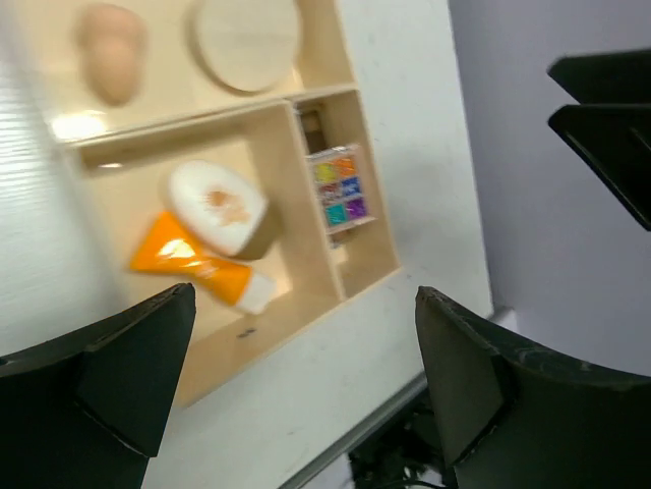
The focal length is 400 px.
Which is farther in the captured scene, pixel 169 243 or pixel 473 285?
pixel 473 285

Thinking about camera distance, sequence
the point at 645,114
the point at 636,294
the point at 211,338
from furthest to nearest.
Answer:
the point at 636,294 > the point at 211,338 > the point at 645,114

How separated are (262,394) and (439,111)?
0.406 meters

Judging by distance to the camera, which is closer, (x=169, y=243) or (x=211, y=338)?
(x=169, y=243)

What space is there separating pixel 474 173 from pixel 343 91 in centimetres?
37.0

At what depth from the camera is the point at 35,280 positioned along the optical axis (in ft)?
0.838

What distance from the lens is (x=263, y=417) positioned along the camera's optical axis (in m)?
0.369

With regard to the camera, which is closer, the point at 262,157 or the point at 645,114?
the point at 645,114

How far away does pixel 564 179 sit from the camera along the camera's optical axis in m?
0.539

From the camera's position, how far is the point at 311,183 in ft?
1.012

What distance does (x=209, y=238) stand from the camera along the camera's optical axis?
0.989 ft

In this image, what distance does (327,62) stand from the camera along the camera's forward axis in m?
0.341

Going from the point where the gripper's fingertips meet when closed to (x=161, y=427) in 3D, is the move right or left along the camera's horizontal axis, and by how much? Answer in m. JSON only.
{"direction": "left", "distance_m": 0.042}

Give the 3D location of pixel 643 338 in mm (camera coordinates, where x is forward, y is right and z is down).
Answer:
(537, 443, 123)

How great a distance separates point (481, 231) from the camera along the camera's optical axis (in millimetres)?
595

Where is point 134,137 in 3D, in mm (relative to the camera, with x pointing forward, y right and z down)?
(225, -104, -63)

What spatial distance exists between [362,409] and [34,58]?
0.428 meters

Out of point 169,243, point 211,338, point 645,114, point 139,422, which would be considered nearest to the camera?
point 139,422

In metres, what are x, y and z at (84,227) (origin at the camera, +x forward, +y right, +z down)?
(0.271, -0.159, -0.014)

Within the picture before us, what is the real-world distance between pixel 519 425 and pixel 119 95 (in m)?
0.285

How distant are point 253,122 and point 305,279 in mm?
143

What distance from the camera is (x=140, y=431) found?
0.106m

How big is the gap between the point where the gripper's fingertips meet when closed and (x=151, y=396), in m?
0.061

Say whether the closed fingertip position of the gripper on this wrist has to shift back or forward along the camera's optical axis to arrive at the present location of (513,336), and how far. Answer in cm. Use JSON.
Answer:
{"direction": "back", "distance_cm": 5.5}

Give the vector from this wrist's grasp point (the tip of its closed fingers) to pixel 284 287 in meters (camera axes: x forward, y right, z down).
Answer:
(0.223, -0.026, 0.020)

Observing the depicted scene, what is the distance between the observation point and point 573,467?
60 millimetres

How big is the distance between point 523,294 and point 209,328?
1.716 feet
